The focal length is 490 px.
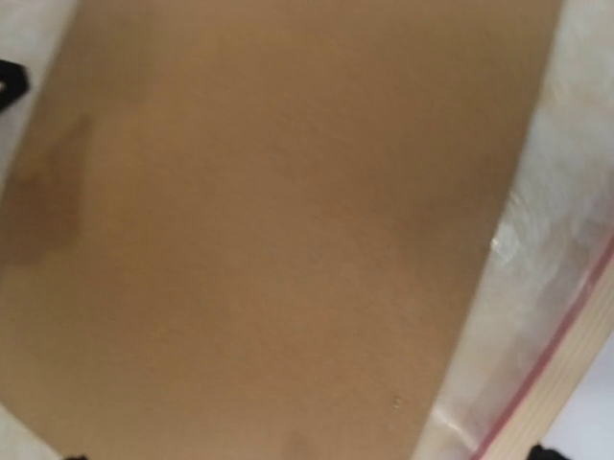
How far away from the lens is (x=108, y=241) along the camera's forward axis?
10.34 inches

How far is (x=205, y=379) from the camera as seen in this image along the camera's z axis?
0.227 m

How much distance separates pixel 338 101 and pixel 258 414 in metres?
0.149

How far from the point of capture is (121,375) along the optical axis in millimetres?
246

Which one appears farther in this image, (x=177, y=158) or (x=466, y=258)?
(x=177, y=158)

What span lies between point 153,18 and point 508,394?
0.916 ft

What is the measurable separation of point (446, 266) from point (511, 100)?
7.7cm

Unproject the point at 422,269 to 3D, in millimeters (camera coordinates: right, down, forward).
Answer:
(50, 16, 198)

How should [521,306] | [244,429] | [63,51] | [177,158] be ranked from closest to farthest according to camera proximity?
[521,306] < [244,429] < [177,158] < [63,51]

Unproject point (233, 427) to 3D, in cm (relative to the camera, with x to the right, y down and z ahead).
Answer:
(-3.2, 9.2, 21.8)

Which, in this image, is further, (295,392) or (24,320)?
(24,320)

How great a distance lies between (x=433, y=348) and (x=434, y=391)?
18 mm

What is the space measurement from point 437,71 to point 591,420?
6.29 inches

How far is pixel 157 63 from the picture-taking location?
0.887ft

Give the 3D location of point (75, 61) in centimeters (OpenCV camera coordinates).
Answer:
(-15.2, -11.3, 30.0)

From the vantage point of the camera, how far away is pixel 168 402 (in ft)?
0.765

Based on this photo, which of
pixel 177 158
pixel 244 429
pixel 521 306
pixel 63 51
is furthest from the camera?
pixel 63 51

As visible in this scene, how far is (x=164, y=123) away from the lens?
0.855ft

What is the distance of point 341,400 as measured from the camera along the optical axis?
0.663ft

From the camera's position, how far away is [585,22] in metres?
0.190

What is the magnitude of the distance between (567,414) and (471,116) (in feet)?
0.422

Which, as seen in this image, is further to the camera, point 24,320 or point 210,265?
point 24,320

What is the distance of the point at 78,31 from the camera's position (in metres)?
0.305
